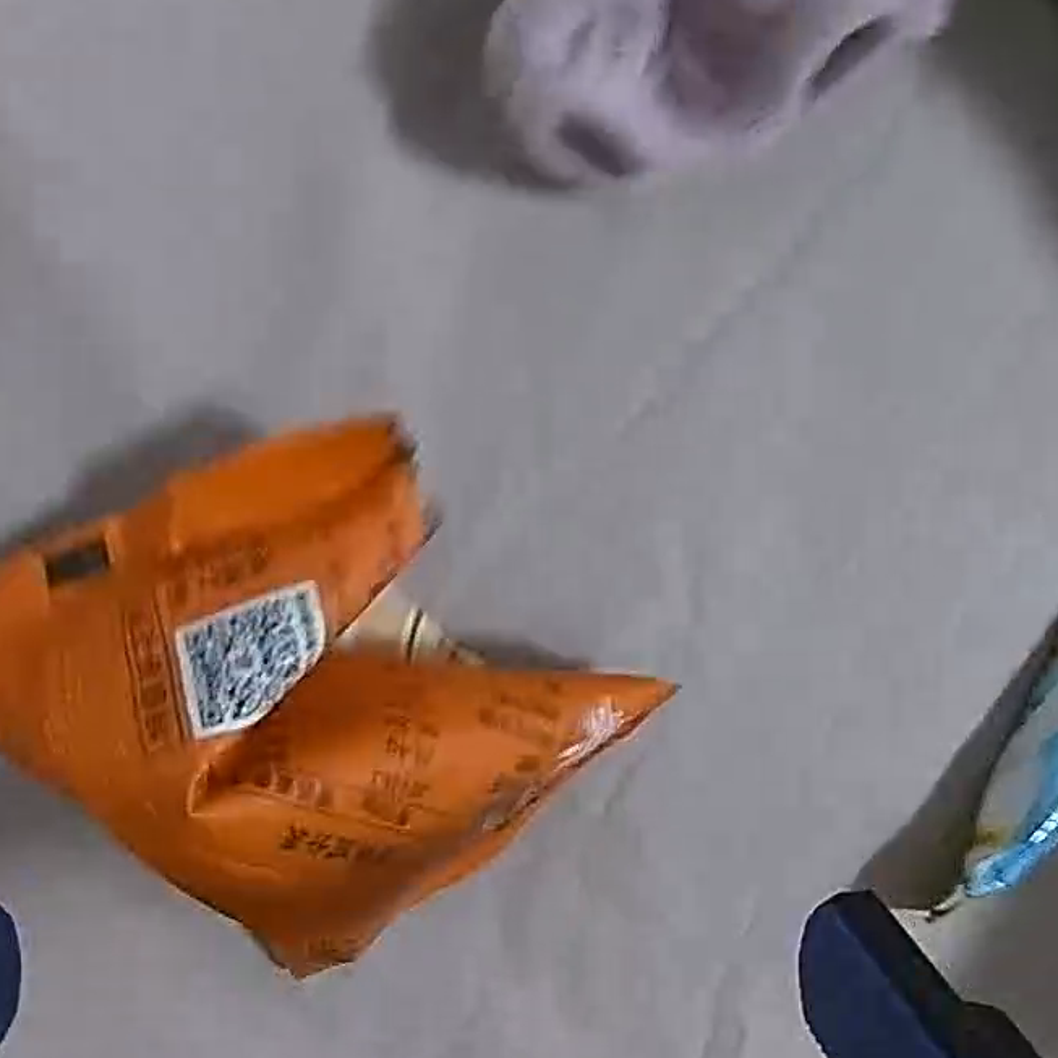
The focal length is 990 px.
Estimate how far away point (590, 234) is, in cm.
17.3
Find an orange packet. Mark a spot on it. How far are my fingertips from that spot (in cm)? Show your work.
Where the fingertips would meet: at (401, 864), depth: about 13.1 cm
Orange packet: at (157, 661), depth: about 15.0 cm
Forward = object depth - fingertip depth = 15.0 - 13.1 = 1.9 cm
Right of the fingertips: about -3.8 cm
Down from the fingertips: about -2.6 cm
Distance = sqrt(forward^2 + right^2 + down^2) = sqrt(1.9^2 + (-3.8)^2 + (-2.6)^2) = 5.0 cm
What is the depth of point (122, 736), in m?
0.150
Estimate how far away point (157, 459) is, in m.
0.167
